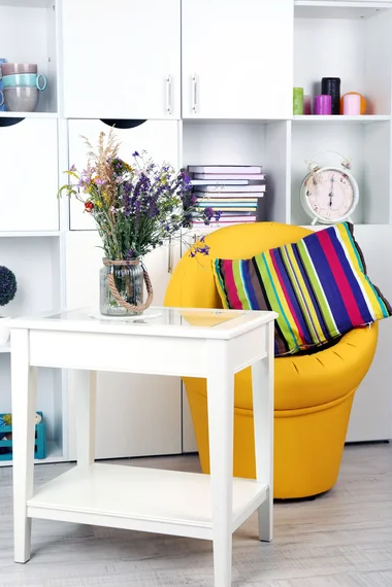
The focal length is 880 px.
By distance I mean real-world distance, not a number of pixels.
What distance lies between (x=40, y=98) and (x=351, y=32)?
1385 millimetres

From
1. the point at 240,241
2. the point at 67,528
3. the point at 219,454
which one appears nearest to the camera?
the point at 219,454

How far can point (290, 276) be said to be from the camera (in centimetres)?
320

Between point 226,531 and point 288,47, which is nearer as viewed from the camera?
point 226,531

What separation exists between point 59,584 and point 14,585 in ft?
0.39

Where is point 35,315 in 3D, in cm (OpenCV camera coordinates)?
(-46, 6, 254)

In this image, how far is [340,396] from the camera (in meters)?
2.97

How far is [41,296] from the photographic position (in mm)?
3657

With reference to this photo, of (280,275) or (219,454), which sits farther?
(280,275)

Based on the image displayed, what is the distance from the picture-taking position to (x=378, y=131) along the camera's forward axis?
3778mm

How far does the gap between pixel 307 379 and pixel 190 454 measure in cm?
94

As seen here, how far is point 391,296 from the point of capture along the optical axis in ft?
12.2

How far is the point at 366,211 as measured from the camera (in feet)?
12.8

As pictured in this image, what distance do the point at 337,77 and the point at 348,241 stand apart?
95 centimetres

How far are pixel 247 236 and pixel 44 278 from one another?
35.0 inches

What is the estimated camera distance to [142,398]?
347 cm

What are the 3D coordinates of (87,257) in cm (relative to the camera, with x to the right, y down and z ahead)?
(-42, -14, 338)

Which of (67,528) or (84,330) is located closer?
(84,330)

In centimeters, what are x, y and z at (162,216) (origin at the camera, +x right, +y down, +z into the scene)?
(-9, -22, 248)

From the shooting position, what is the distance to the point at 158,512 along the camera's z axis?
2.40 metres

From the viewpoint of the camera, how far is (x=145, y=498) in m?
2.50

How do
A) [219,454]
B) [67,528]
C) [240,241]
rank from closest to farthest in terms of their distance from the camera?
[219,454] → [67,528] → [240,241]

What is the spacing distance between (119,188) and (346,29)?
1873mm
